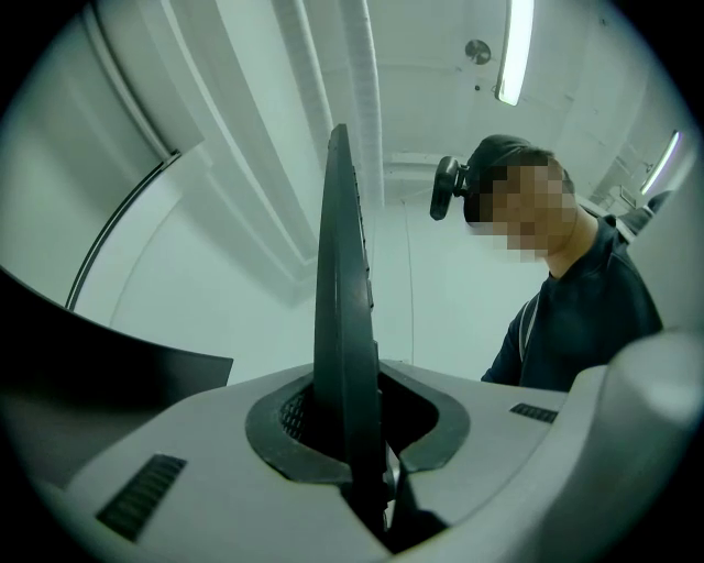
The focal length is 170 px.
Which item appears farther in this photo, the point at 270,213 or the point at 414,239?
the point at 414,239

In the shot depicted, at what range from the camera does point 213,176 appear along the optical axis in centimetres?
46.1

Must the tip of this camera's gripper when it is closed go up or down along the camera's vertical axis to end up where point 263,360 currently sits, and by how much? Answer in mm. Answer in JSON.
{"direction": "down", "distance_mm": 370}

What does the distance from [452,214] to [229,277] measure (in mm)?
1895

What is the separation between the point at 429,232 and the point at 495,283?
72.8cm

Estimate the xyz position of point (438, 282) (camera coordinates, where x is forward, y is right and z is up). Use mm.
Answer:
(1210, 665, -5)

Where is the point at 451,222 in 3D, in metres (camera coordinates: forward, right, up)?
(1.452, 0.973, 0.579)

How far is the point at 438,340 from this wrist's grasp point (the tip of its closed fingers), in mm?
1134

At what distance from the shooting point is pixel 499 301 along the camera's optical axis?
3.499ft

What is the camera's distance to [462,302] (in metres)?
1.11

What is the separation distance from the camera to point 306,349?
1001mm

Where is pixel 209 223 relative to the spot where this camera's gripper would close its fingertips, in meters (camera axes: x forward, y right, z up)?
(0.380, -0.539, 0.268)

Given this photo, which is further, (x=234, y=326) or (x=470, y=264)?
(x=470, y=264)

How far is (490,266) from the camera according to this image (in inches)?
47.25

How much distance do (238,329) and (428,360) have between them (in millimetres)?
1097

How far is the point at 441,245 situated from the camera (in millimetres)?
1355

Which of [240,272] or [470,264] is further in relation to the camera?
[470,264]

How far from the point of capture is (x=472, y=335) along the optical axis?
1.00 meters

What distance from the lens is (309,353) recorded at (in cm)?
98.8

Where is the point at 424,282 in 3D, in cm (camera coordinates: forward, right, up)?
(122.3, 54.9, -0.5)

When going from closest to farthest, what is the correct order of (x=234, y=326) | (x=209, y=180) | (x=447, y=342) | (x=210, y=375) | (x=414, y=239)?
(x=210, y=375)
(x=209, y=180)
(x=234, y=326)
(x=447, y=342)
(x=414, y=239)

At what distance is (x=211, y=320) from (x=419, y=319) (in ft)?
3.82

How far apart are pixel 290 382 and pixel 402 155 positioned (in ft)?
6.23

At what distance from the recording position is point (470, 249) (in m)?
1.30

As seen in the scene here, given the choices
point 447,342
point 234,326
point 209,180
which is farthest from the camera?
point 447,342

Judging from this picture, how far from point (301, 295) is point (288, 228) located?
0.48m

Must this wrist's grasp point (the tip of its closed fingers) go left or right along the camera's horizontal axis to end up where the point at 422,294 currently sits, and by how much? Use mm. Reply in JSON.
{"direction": "right", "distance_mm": 515}
